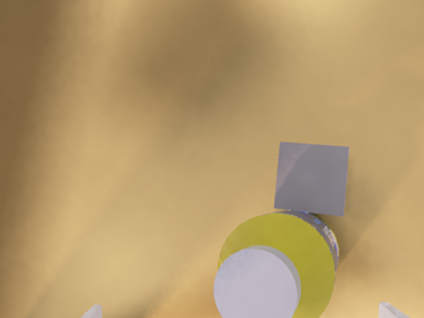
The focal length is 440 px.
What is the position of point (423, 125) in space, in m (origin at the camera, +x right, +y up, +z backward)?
(0.131, 0.021, -0.271)

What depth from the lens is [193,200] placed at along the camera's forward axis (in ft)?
1.020

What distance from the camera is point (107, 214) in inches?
12.98

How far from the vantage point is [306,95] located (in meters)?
0.294

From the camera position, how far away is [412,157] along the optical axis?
0.271 meters

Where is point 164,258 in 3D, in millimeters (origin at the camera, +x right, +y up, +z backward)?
(-34, -70, -313)

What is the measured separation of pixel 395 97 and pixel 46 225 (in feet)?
0.885

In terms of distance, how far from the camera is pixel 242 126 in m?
0.305

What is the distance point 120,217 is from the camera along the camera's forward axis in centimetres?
32.6

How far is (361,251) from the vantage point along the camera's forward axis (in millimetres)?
275

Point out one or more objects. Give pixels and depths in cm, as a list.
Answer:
- block (312, 178): 25.0 cm
- bottle (270, 276): 15.6 cm

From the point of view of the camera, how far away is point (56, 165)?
34.7 centimetres
